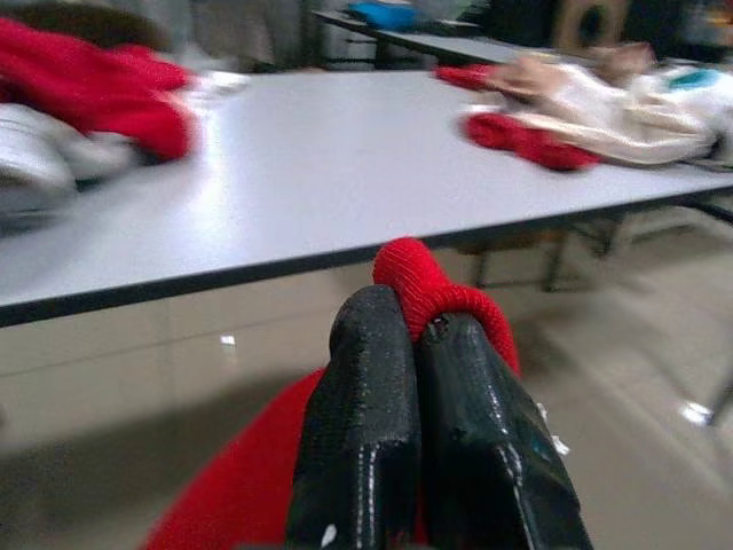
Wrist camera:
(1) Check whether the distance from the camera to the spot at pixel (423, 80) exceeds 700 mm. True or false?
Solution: true
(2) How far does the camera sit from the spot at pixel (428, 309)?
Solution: 79 mm
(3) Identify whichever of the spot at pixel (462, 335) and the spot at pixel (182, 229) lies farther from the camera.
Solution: the spot at pixel (182, 229)
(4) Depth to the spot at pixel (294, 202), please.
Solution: 415 mm
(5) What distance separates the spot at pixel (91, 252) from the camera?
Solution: 323 mm
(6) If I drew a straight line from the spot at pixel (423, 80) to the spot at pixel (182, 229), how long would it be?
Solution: 754 mm
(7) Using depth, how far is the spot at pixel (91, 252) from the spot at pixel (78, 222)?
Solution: 53 mm
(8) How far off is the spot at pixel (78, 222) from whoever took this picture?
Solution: 358 mm
